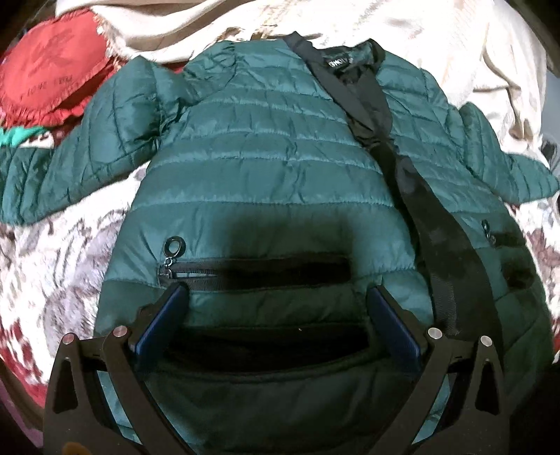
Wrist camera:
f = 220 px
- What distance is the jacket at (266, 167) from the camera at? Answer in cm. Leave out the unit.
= 15.2
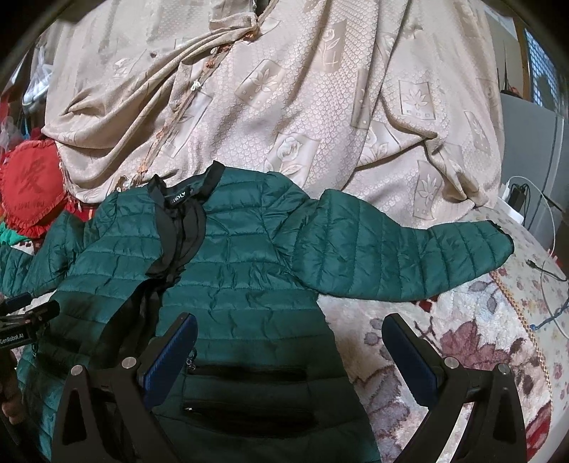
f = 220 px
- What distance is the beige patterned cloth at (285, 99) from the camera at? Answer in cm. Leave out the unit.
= 38.4
